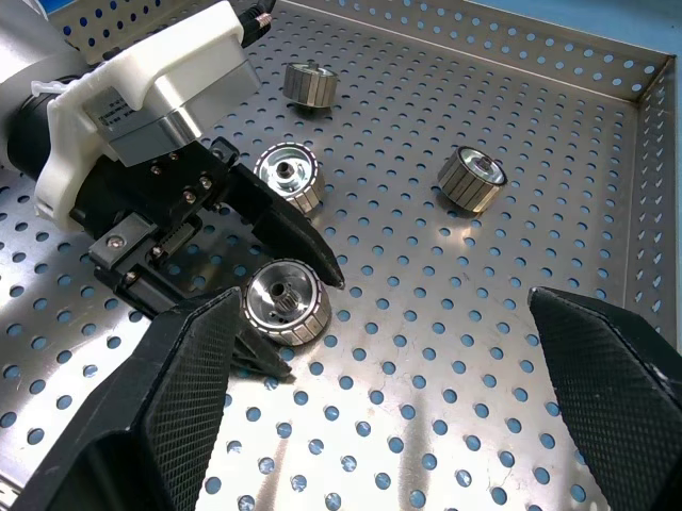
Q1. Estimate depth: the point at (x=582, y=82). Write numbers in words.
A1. thirteen inches

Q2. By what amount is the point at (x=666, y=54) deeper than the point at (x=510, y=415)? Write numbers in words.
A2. five inches

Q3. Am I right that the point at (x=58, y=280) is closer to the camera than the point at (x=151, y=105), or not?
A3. no

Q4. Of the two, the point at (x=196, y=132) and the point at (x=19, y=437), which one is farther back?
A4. the point at (x=19, y=437)

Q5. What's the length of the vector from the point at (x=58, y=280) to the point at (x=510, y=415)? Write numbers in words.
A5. nine inches

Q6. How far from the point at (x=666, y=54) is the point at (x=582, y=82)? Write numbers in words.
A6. two inches

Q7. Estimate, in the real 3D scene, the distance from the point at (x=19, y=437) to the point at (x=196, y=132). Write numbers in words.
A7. six inches

